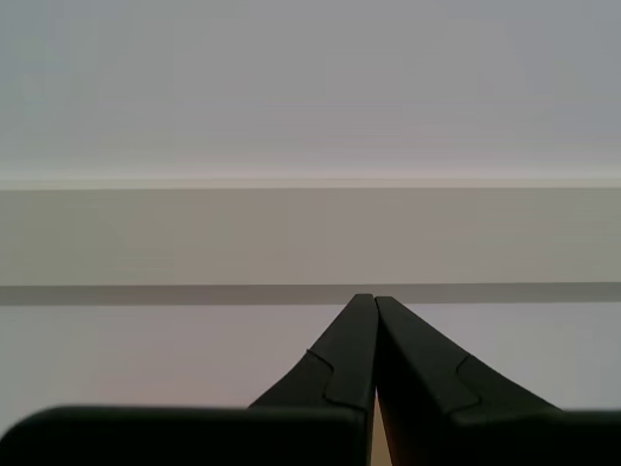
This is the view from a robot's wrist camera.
- point (x=548, y=90) camera range: 33.6 cm
- sensor-to-point (x=353, y=387) distance: 6.2 cm
- estimated depth of point (x=536, y=116): 34.3 cm
- depth at point (x=364, y=361): 7.1 cm
